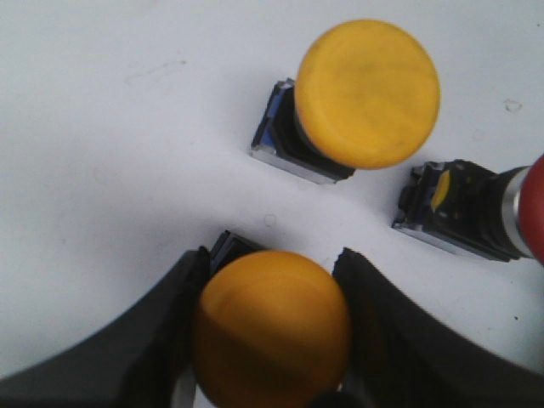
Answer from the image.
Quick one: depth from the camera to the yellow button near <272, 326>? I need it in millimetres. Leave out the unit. 95
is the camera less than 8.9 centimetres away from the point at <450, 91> No.
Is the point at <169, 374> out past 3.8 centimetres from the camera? Yes.
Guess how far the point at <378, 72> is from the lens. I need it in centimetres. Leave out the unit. 10.5
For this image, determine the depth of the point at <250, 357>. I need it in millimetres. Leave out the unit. 93
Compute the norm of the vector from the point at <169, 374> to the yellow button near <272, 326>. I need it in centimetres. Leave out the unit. 2.4
